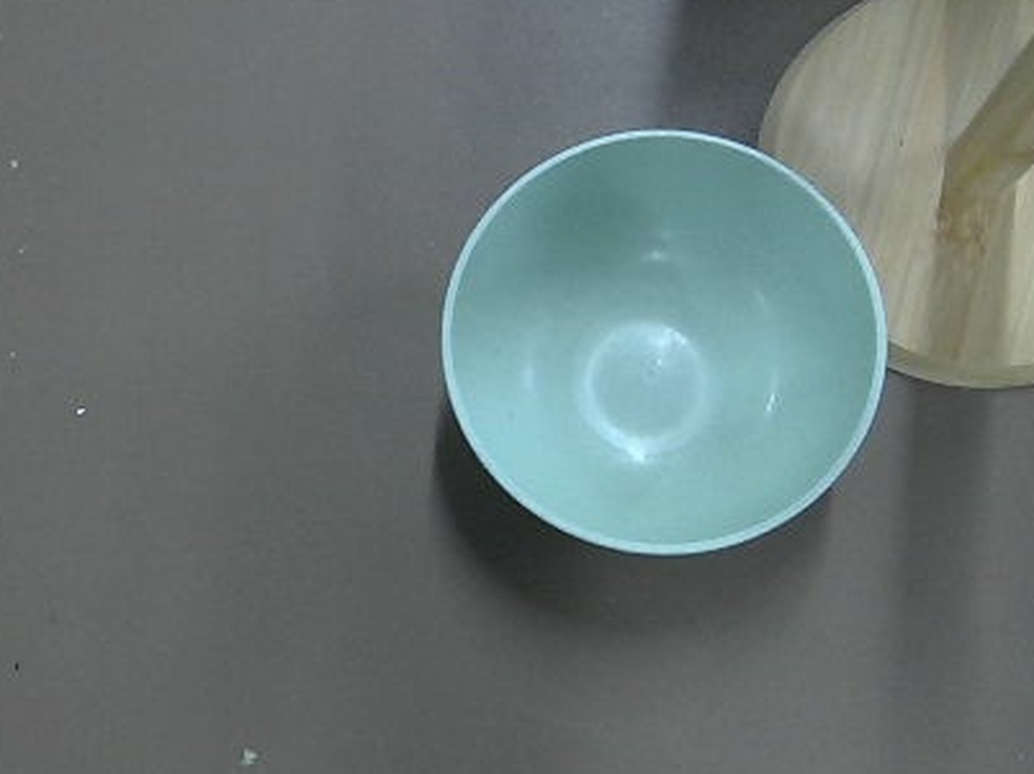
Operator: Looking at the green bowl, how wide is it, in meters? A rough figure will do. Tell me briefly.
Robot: About 0.13 m, judging by the image.
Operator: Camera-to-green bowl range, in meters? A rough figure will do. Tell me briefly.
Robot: Close to 0.41 m.
